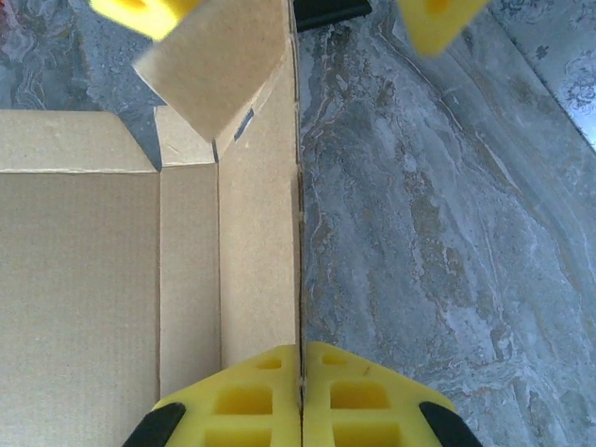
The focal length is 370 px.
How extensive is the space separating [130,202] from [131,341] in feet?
0.288

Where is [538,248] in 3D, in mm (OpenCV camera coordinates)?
(216, 22, 329)

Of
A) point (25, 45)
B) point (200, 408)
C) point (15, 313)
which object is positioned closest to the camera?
point (200, 408)

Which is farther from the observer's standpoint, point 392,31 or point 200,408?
point 392,31

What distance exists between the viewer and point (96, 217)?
23.1cm

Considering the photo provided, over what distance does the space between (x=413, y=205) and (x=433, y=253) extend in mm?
43

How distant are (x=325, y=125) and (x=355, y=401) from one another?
0.268 m

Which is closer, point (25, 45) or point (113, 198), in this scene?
point (113, 198)

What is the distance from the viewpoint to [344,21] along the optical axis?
34.7cm

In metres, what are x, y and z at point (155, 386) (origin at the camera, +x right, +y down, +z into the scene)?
(-0.088, 0.101, 0.226)

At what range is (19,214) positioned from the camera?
0.735 feet

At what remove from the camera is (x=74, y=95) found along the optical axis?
0.275 m

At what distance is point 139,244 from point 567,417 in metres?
0.354

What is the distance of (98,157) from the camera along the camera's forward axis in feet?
0.766

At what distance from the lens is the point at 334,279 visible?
0.282 m

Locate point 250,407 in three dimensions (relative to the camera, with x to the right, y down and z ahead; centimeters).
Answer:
(-1.0, 3.7, 7.3)

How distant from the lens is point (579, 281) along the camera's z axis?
32.9 centimetres

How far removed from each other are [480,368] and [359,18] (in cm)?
32.9

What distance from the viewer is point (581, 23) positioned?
1.093 ft

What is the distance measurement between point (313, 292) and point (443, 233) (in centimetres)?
12.5

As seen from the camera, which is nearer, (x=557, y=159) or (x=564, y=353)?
(x=564, y=353)

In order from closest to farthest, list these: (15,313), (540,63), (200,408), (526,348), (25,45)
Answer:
1. (200,408)
2. (15,313)
3. (25,45)
4. (526,348)
5. (540,63)

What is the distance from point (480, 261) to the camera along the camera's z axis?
31.3cm
